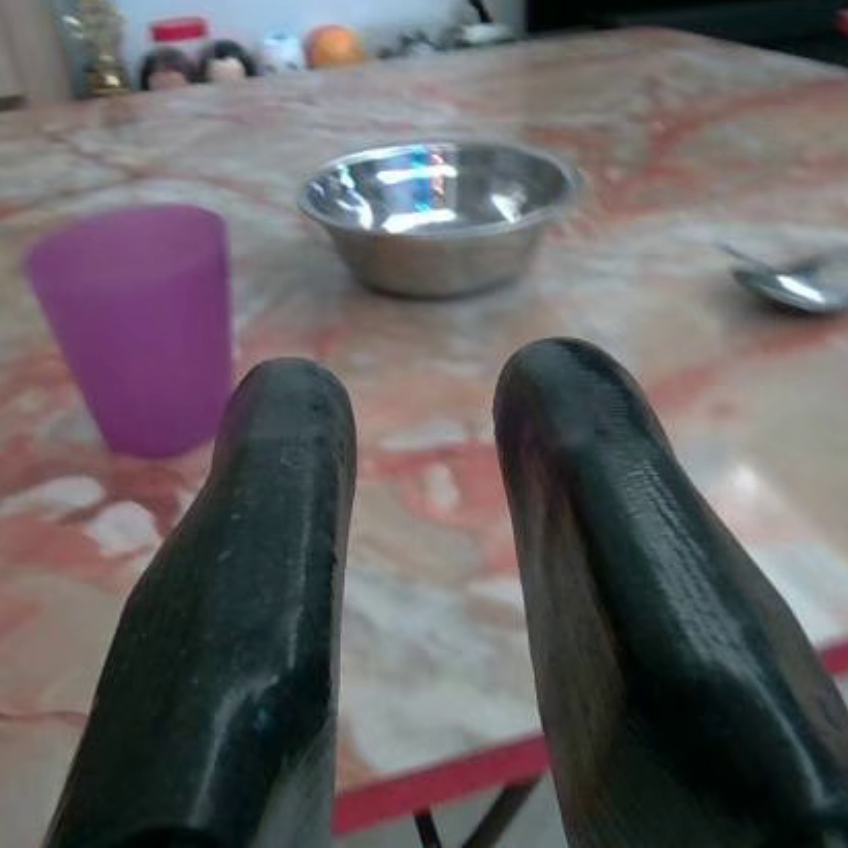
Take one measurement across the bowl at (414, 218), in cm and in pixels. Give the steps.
Physical size ≈ 12.1 cm
Edges: (310, 218), (556, 218)
Apparent size = 556 − 310 = 246 px
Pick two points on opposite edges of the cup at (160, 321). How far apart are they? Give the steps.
Physical size ≈ 6.5 cm
Edges: (70, 364), (229, 290)
Apparent size = √((229 − 70)² + (364 − 290)²) = 175 px
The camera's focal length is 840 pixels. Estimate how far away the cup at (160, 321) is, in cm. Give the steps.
Distance = focal length × physical size / apparent size = 840 × 6.5 / 175 = 31.2 cm
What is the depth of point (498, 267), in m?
0.423
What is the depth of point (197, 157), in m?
0.705
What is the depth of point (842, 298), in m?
0.400
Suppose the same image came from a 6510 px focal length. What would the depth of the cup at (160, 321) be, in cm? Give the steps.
Distance = focal length × physical size / apparent size = 6510 × 6.5 / 175 = 241.8 cm
